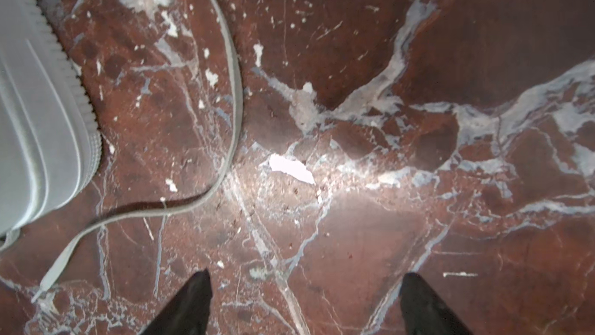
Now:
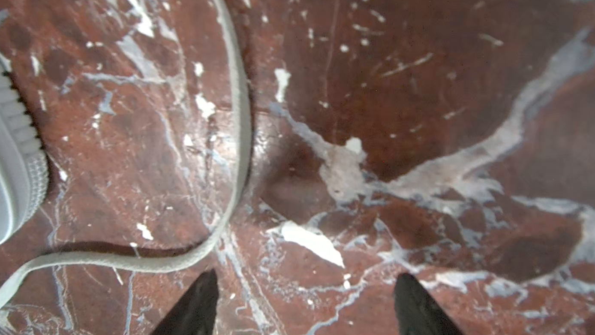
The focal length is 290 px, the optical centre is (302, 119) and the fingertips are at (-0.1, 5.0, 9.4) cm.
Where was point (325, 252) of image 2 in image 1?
[301, 174]
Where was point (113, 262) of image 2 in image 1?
[148, 213]
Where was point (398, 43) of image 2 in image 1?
[322, 17]
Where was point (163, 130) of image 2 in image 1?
[184, 99]
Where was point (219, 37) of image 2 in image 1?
[218, 30]
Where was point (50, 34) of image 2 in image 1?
[111, 45]
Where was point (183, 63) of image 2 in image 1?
[196, 50]
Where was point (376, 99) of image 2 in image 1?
[316, 54]
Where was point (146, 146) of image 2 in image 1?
[172, 114]
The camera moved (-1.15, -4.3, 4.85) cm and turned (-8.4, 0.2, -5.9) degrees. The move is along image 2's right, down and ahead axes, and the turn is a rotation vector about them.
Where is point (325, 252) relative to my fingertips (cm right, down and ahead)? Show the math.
In image 1: (301, 174)
Lens distortion: small
With the camera's turn undone = (301, 174) rotated by (8.4, -0.2, 5.9) degrees = (297, 130)
Parallax in y = 130 - 252 = -122 px
Pixels from centre = 130 - 119 = 11 px
Depth = (focal length * move down - pixels from centre * move ahead) / parallax = (290 * (-4.3) - 11 * 4.85) / (-122) = (-1247 - 53.35) / (-122) = -1300.35 / (-122) = 10.7 cm
Right of the camera: about 0.8 cm
Down from the camera: about 4.6 cm
Offset = (right, down, depth) - fingertips = (0.8, 4.6, 10.7) - (-0.1, 5.0, 9.4) = (0.9, -0.4, 1.3) cm
Between the fingers? maybe
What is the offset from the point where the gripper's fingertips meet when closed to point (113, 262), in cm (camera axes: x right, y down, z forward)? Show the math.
In image 1: (148, 213)
Lens distortion: small
With the camera's turn undone = (148, 213) rotated by (8.4, -0.2, 5.9) degrees = (145, 152)
Parallax in y = 152 - 262 = -110 px
Pixels from centre = 152 - 119 = 33 px
Depth = (focal length * move down - pixels from centre * move ahead) / parallax = (290 * (-4.3) - 33 * 4.85) / (-110) = (-1247 - 160.05) / (-110) = -1407.05 / (-110) = 12.8 cm
Right of the camera: about -8.3 cm
Down from the camera: about 5.9 cm
Offset = (right, down, depth) - fingertips = (-8.3, 5.9, 12.8) - (-0.1, 5.0, 9.4) = (-8.2, 0.9, 3.4) cm
Between the fingers? no
